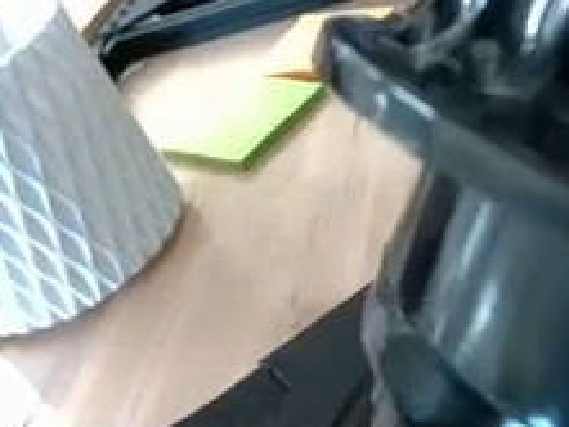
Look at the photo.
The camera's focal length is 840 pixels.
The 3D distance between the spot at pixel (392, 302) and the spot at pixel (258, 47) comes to 21.2 inches.
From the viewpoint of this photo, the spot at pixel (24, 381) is 16.1 inches away.
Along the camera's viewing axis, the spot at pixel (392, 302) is 3.0 inches out.
